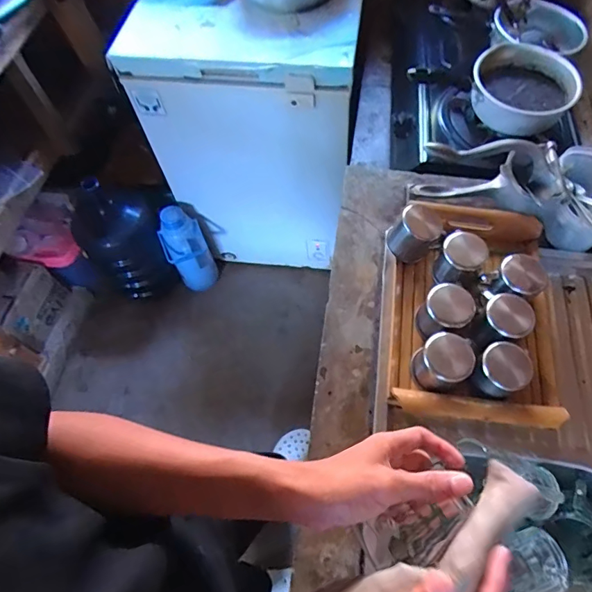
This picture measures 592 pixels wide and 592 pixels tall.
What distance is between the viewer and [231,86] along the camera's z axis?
1128mm

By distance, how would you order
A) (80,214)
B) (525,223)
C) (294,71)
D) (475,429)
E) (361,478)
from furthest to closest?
(80,214), (294,71), (525,223), (475,429), (361,478)

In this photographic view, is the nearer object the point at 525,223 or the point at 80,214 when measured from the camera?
the point at 525,223

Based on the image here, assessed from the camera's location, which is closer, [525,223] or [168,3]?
[525,223]

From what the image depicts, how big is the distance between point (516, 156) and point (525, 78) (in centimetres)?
27.1

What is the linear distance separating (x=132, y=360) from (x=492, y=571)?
153.6 cm

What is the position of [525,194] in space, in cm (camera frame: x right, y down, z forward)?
(35.9, -15.9, 66.8)

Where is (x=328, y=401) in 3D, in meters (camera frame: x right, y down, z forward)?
(0.046, 0.144, 0.598)

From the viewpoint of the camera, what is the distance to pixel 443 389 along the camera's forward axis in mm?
561

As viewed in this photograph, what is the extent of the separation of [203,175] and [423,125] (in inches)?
31.68

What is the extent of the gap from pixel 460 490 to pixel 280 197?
127.9cm

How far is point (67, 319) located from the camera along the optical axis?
1.632m

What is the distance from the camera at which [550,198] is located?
669 millimetres

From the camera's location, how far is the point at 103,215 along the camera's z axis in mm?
1468

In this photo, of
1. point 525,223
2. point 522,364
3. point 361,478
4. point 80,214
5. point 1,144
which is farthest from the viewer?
point 80,214

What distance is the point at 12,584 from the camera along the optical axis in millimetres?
216

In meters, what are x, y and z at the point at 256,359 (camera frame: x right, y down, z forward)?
(-0.140, 0.233, 1.610)

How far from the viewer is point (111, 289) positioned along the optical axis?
1657 millimetres

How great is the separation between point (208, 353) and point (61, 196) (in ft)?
2.469

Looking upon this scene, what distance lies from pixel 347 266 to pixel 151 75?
77.4cm

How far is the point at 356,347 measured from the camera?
2.087ft

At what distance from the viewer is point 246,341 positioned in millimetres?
1637

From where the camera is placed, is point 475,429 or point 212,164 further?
point 212,164
